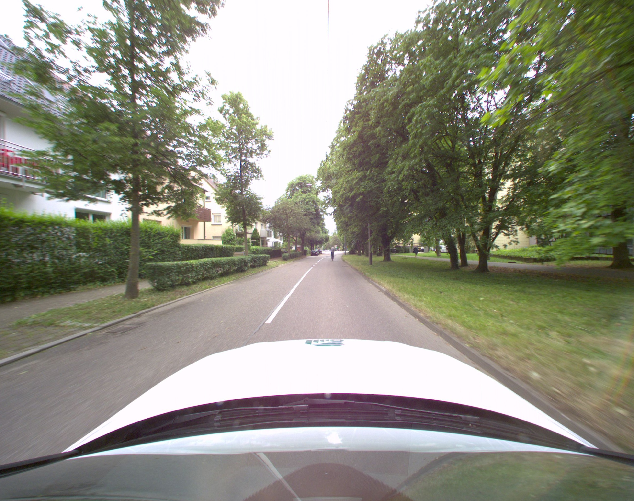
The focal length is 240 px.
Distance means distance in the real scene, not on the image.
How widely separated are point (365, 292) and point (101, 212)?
1382 centimetres

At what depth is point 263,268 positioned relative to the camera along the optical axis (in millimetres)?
18121

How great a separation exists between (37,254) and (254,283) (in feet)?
22.0

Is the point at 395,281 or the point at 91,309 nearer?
the point at 91,309

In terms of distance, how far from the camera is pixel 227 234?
29857mm

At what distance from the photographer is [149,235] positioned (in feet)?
38.2

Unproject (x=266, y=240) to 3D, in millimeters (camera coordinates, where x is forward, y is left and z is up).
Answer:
(45584, 10613, 1654)

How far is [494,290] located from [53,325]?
36.9 feet

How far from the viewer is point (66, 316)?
5105 millimetres

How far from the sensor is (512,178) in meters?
8.84

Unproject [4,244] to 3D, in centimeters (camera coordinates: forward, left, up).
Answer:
(625, 836, 10)

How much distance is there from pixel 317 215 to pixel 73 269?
4603 cm

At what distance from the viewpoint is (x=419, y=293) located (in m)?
6.95

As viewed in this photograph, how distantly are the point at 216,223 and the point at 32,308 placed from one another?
2528cm

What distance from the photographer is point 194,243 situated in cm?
1779

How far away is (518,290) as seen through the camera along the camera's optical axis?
7.65 meters

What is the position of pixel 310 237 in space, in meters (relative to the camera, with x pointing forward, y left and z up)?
(72.91, 3.44, 3.39)

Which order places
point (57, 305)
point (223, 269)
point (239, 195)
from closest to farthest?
point (57, 305) → point (223, 269) → point (239, 195)

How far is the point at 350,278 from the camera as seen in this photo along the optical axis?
12042 millimetres

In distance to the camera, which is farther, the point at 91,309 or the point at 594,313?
the point at 91,309

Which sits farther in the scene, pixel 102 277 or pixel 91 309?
pixel 102 277

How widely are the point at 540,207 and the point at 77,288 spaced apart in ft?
54.0

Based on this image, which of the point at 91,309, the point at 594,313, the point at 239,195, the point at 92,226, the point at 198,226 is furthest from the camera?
the point at 198,226
